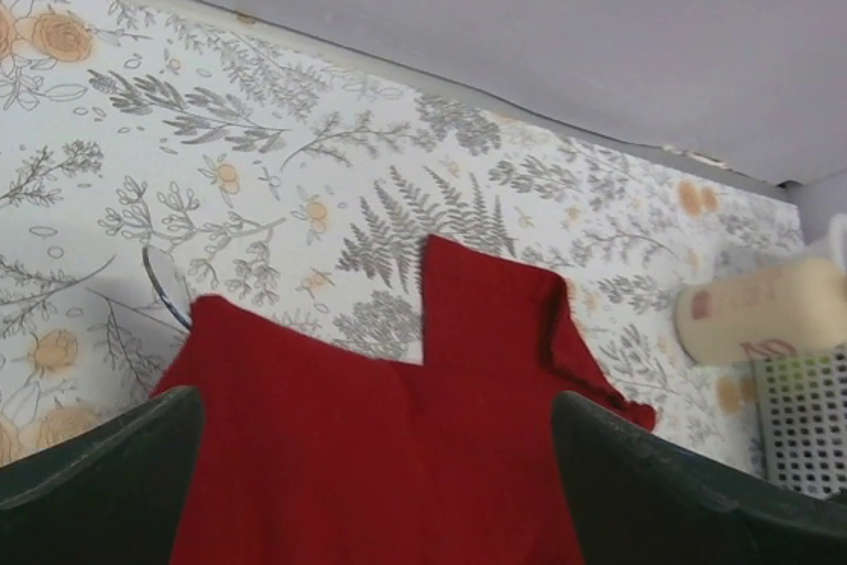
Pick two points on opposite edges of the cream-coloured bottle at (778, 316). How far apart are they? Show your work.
Actual size ≈ 7.3 cm
Opposite edges: (771, 268), (784, 355)
Size in pixels = √((784 - 771)² + (355 - 268)²) = 88 px
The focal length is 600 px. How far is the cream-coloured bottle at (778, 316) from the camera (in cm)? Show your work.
Distance from the camera = focal length · actual size / size in pixels = 600 · 7.3 / 88 = 49.8 cm
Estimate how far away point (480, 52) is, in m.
0.443
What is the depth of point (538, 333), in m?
0.446
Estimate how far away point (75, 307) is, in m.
0.283
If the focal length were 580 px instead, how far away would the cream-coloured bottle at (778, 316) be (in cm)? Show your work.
Distance from the camera = focal length · actual size / size in pixels = 580 · 7.3 / 88 = 48.1 cm
